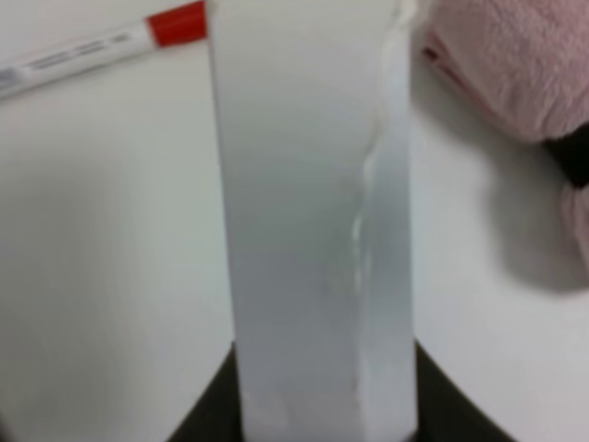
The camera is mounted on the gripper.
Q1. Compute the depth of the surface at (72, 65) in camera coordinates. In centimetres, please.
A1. Estimated at 28.9 centimetres.

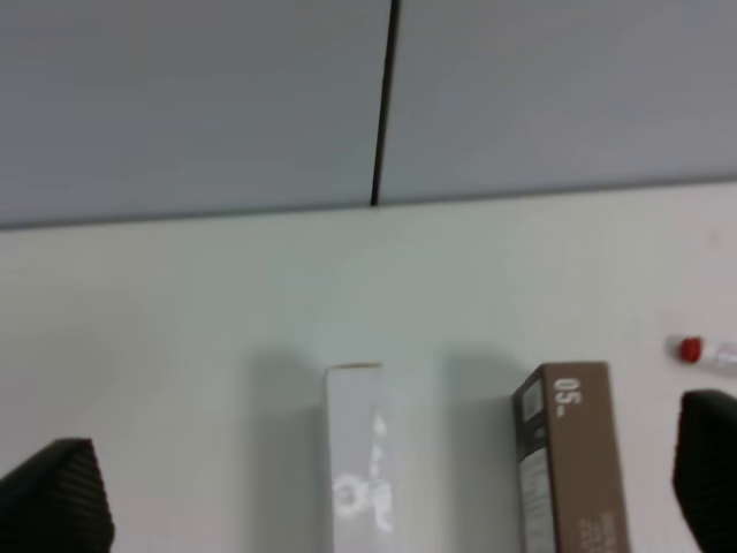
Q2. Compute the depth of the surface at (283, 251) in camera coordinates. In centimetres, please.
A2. Estimated at 40.0 centimetres.

